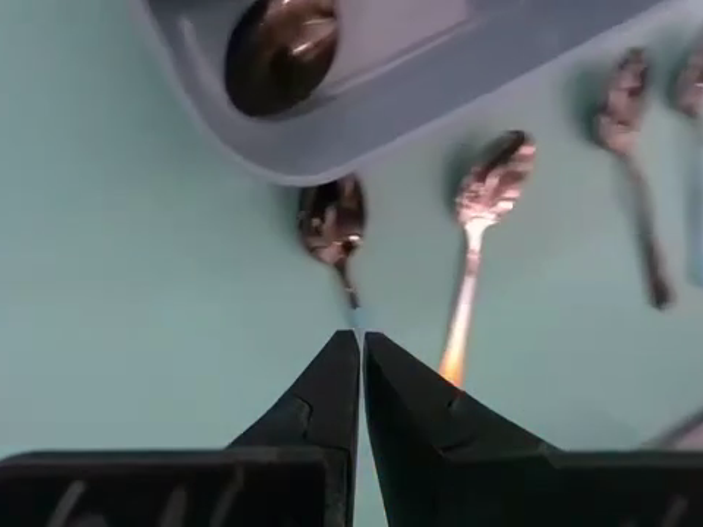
| more distant: pixel (128, 186) or pixel (589, 330) | Pixel (589, 330) |
| 3D dist pixel (101, 221) to pixel (437, 68) | 15.1 cm |
| depth at pixel (312, 248) | 21.7 cm |
| estimated depth of pixel (217, 119) | 18.4 cm |
| camera depth of pixel (437, 68) | 19.8 cm |
